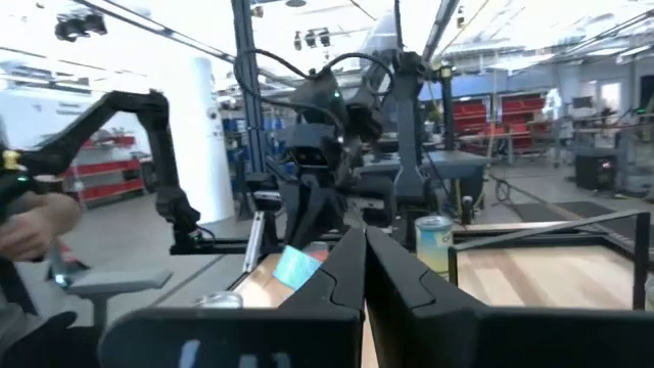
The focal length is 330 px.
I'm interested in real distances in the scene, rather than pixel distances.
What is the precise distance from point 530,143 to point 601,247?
4693 mm

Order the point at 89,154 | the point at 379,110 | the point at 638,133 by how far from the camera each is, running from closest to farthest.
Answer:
the point at 379,110 → the point at 638,133 → the point at 89,154

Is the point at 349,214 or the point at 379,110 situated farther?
the point at 379,110

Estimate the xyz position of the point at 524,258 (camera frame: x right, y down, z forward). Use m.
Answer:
(0.383, 0.139, 0.648)

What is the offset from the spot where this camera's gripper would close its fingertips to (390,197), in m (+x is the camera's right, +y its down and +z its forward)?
(0.058, -0.007, 0.267)

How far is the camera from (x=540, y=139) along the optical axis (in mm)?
4646

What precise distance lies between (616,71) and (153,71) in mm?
6092

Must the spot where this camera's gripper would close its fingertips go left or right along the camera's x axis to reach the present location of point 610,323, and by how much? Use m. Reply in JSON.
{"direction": "right", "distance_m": 0.019}

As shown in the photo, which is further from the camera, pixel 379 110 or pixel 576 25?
pixel 576 25

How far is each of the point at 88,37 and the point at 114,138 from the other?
1337 millimetres

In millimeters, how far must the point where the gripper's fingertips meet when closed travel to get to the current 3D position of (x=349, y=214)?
295

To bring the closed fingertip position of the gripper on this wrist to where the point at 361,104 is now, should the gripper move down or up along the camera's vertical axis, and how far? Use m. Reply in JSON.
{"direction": "up", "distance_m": 0.142}

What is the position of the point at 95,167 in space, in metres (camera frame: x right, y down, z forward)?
(-3.278, -0.283, 4.575)

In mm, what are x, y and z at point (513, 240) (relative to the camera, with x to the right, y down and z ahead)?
(399, 116, 717)

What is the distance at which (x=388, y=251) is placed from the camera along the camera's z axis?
0.275ft

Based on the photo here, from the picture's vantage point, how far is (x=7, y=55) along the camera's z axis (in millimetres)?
4000

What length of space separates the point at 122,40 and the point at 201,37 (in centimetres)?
100.3

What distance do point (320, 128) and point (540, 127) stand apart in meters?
5.238

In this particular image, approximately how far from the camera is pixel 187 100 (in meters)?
4.243

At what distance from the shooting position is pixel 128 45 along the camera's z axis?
13.820 ft

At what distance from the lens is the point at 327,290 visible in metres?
0.064

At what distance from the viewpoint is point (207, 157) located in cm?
425.1

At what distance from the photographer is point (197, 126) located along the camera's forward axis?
4.237 metres

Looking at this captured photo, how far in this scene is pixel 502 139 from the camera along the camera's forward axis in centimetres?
473.1

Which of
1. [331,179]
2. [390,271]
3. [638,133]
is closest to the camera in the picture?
[390,271]

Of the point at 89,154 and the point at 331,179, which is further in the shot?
the point at 89,154

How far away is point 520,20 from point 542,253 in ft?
16.530
